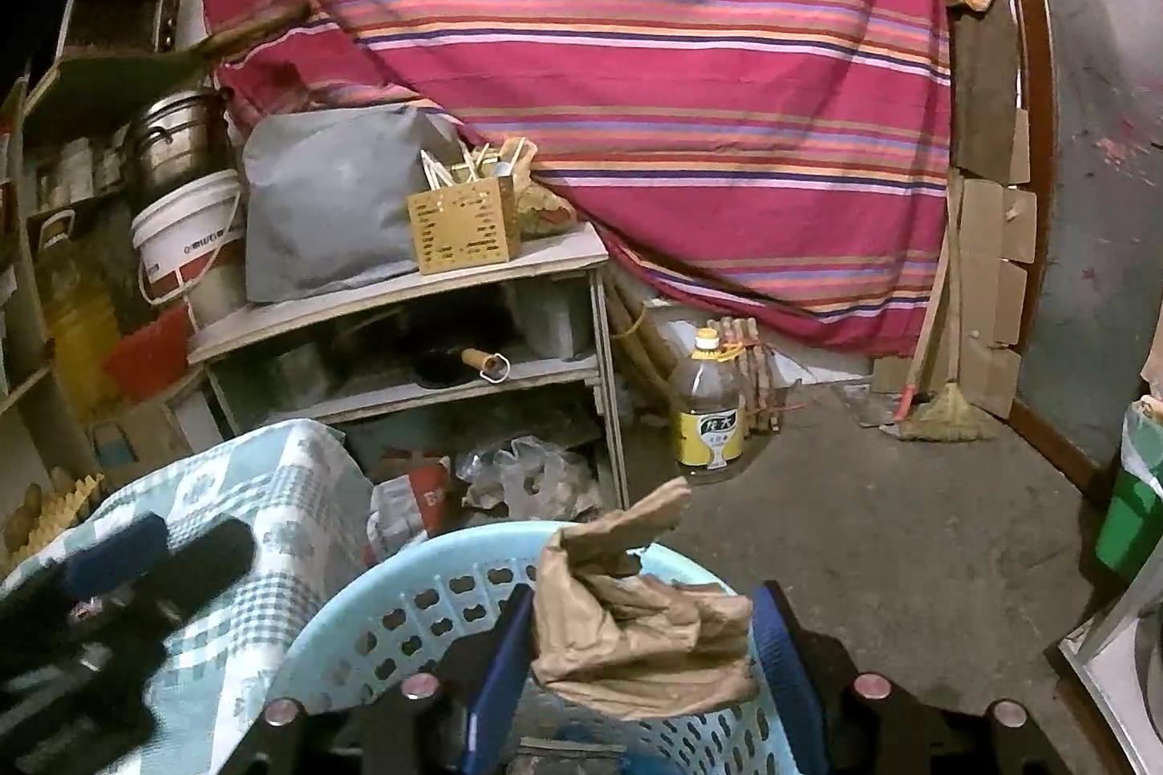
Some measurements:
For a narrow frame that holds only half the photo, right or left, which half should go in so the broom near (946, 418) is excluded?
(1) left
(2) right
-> 1
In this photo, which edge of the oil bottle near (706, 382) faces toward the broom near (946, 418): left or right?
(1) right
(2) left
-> 1
